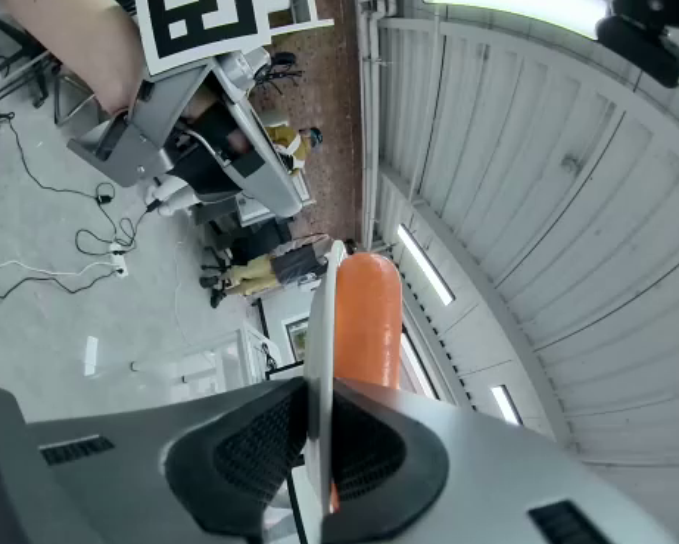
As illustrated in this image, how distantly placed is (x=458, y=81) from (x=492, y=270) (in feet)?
5.867

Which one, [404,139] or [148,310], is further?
[404,139]

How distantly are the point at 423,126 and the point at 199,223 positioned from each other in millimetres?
2893

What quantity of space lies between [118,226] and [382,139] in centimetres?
341.3

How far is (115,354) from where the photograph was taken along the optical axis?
840mm

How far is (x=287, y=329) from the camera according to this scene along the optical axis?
13.446ft

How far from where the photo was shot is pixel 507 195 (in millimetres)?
1612

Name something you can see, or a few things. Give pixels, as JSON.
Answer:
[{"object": "plate", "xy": [321, 322]}, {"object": "carrot", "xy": [368, 316]}]

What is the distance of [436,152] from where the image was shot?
220.0 cm

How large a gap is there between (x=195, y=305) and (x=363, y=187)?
9.890 feet

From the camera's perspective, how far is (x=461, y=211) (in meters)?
2.227

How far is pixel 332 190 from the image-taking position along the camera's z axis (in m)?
3.515

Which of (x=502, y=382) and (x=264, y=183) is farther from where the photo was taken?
(x=502, y=382)

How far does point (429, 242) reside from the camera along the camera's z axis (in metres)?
3.036

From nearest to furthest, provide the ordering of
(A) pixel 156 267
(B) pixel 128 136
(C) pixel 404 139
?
(B) pixel 128 136
(A) pixel 156 267
(C) pixel 404 139

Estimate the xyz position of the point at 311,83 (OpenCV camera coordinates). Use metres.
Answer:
(-0.269, -2.188, 2.100)

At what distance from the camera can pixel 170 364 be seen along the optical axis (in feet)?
4.199

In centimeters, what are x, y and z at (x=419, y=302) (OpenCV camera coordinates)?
(147.1, 56.8, 402.7)
